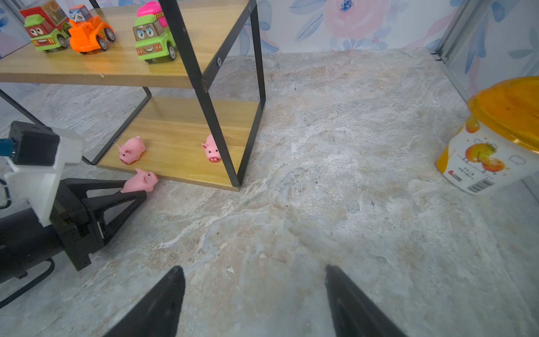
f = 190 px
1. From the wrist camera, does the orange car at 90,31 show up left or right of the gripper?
left
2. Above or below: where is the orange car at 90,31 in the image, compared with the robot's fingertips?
above
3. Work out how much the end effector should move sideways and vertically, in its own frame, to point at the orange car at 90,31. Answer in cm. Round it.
17 cm left, 12 cm up
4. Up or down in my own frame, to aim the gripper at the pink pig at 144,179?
down
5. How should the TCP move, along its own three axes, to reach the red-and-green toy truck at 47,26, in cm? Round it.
23 cm left, 13 cm up, 20 cm forward
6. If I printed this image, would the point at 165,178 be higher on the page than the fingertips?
yep
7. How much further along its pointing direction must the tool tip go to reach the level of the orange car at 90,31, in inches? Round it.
7 in
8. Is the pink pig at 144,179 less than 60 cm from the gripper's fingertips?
yep
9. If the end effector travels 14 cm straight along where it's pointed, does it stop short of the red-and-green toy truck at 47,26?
yep
